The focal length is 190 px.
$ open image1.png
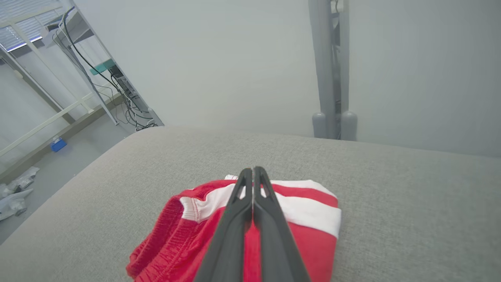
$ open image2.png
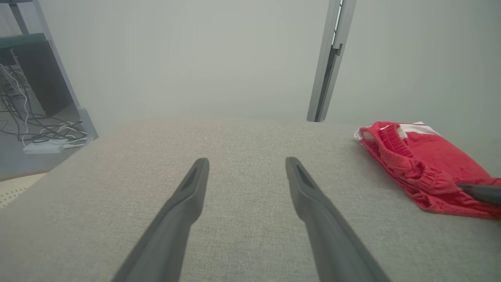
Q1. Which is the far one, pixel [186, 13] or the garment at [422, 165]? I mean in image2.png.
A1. pixel [186, 13]

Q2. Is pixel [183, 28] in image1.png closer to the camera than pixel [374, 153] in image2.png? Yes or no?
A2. no

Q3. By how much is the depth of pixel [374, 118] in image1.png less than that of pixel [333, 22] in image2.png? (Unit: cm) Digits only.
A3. 9.5

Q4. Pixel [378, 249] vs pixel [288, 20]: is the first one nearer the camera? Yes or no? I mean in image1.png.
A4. yes

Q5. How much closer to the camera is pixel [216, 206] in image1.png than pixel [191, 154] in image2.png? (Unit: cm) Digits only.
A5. 10.5

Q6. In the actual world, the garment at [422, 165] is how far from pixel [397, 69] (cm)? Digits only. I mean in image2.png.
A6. 52.4

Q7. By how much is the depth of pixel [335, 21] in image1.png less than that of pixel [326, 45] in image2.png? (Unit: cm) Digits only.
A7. 20.7

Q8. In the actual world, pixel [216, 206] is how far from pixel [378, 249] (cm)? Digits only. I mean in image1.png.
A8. 15.5

